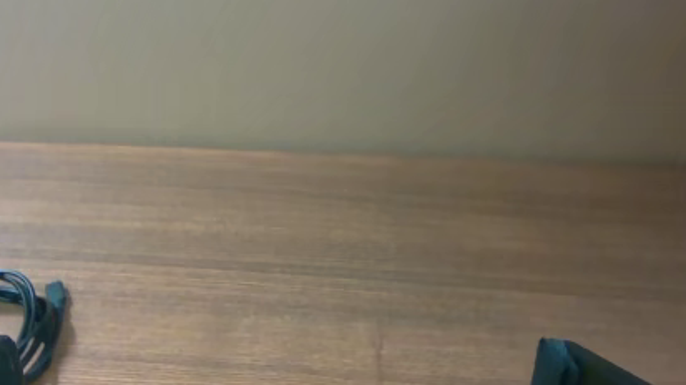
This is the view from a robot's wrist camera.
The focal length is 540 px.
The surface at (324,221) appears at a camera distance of 50.1 cm.
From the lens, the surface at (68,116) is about 60.6 cm away.
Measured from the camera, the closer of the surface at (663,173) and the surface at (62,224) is the surface at (62,224).
